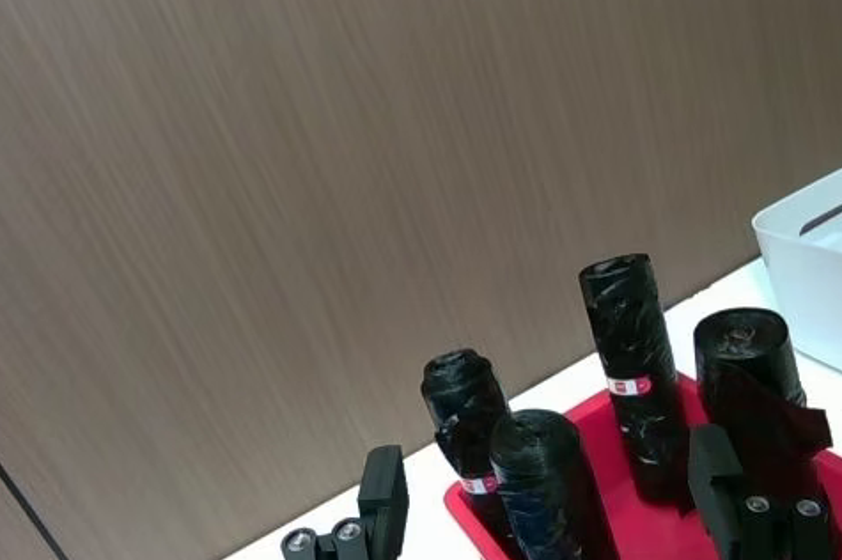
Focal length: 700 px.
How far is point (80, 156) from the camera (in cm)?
45.6
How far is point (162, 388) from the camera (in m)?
0.51
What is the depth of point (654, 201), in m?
0.67
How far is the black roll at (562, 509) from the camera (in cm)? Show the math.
Actual size ≈ 4.0 cm
Endpoints: (512, 526), (598, 498)
Apparent size = √((598 - 512)² + (526 - 498)²) = 90 px
Depth = focal length · actual size / apparent size = 700 · 4.0 / 90 = 31.1 cm
